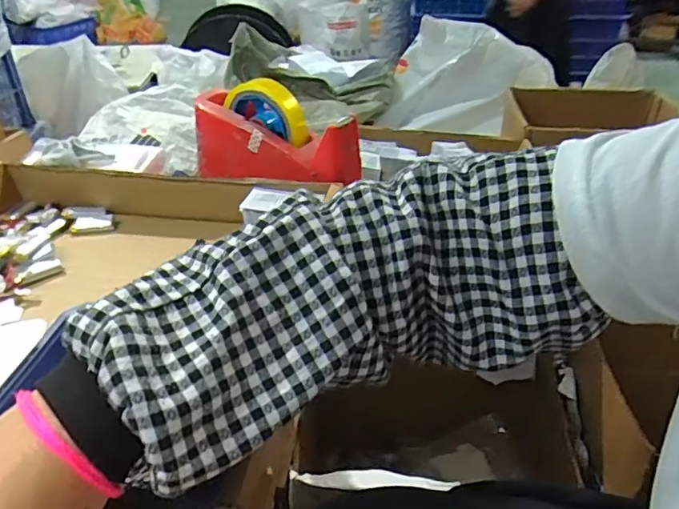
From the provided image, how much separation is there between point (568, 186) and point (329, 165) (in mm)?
315

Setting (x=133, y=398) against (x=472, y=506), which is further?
(x=472, y=506)

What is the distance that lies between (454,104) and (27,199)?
115.1 cm

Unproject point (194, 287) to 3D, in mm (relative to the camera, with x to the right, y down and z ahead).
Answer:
(-65, 15, 242)

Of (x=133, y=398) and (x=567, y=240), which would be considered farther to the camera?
(x=567, y=240)

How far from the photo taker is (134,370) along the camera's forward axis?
0.655ft

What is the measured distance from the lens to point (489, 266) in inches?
10.00

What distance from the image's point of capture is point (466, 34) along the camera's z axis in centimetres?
139.4

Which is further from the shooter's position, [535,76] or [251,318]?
[535,76]

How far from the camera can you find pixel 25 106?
1.665m

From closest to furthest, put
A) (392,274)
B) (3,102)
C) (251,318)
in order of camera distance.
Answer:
1. (251,318)
2. (392,274)
3. (3,102)

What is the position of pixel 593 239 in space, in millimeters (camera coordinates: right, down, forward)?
(111, -6, 236)

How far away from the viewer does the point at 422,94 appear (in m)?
1.486

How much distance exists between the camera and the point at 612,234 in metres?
0.233

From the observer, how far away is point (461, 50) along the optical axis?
142.1cm

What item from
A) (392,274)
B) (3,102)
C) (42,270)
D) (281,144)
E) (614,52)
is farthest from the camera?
(3,102)

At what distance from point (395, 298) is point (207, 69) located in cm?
157.2

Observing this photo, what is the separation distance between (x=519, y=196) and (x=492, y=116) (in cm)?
130.6

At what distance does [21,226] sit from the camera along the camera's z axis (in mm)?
538

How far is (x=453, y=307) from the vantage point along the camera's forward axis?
26.4 centimetres

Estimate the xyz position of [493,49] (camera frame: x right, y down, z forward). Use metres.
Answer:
(0.398, -0.530, 1.390)

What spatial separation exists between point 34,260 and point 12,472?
13.46 inches

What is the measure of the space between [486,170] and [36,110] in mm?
1903
